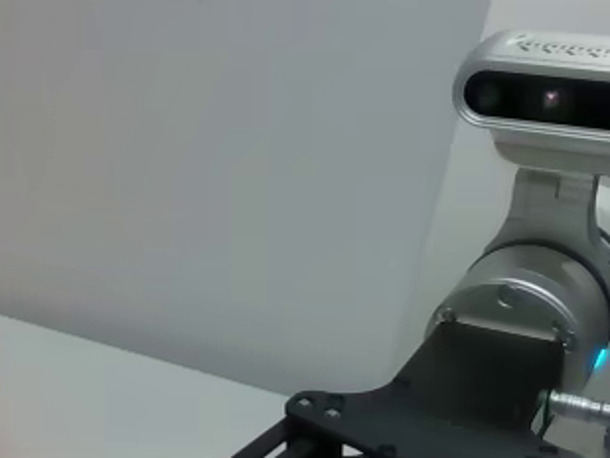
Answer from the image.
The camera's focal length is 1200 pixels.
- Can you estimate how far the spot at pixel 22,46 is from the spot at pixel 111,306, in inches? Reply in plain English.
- The Euclidean distance from the spot at pixel 111,306 to the spot at pixel 22,46 measures 7.4 in.
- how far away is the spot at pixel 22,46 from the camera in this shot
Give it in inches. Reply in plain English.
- Looking through the camera, the spot at pixel 22,46 is about 32.0 in away.
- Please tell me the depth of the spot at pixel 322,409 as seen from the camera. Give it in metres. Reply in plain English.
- From the lens, the spot at pixel 322,409 is about 0.386 m away.
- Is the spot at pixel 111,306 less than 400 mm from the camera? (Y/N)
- N
